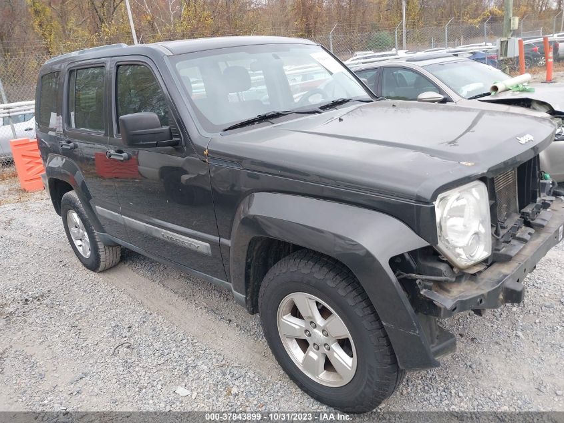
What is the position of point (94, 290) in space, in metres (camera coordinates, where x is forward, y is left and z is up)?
(4.44, 1.77, -0.74)

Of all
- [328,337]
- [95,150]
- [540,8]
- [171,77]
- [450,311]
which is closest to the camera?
[450,311]

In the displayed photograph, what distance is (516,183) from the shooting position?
263cm

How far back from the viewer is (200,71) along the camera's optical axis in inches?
125

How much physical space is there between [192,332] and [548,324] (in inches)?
97.9

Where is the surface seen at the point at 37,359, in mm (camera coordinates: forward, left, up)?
(3432, 1777, -1079)

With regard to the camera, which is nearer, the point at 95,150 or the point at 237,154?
the point at 237,154

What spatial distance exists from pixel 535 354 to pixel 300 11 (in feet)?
87.5

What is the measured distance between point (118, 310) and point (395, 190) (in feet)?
9.43

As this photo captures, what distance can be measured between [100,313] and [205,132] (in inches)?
80.1

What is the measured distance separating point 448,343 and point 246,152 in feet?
4.64

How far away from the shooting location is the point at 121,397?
293cm

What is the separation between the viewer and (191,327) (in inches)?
142

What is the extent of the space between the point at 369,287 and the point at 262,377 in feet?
3.99

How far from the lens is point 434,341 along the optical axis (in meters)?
2.16

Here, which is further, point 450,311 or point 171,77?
point 171,77

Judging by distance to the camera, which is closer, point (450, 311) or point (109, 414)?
point (450, 311)

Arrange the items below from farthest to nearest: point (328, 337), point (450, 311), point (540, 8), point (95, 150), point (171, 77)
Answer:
point (540, 8) → point (95, 150) → point (171, 77) → point (328, 337) → point (450, 311)

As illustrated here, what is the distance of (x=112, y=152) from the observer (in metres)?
3.55

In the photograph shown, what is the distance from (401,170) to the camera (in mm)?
2096

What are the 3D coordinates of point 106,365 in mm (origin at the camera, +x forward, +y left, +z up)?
(3265, 1214, -1063)

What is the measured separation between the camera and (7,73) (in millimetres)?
14361

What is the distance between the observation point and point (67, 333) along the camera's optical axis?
3.72 metres
